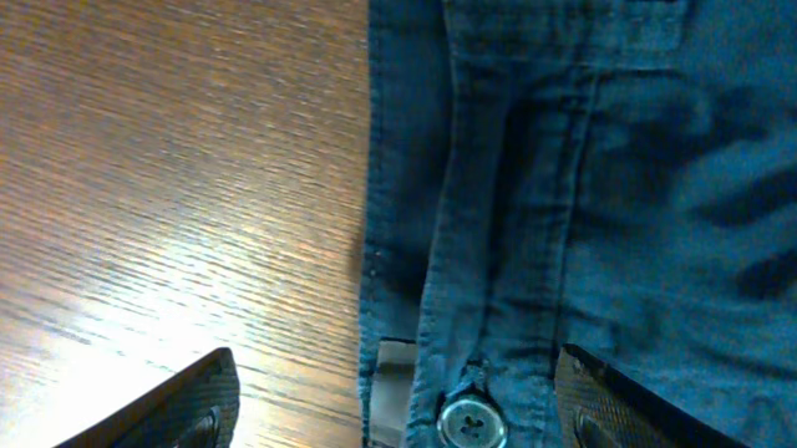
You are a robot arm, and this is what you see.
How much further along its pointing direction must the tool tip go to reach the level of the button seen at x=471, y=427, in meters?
0.011
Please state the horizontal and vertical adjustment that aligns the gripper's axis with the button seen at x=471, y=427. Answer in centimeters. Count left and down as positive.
-2.2, 3.5
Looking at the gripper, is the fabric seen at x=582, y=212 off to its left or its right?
right
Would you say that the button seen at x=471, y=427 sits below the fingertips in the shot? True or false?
True
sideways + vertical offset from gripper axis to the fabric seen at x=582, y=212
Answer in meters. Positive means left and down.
-0.048, -0.029
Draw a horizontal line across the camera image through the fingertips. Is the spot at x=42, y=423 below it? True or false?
True
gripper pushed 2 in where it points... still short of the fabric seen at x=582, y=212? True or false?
False
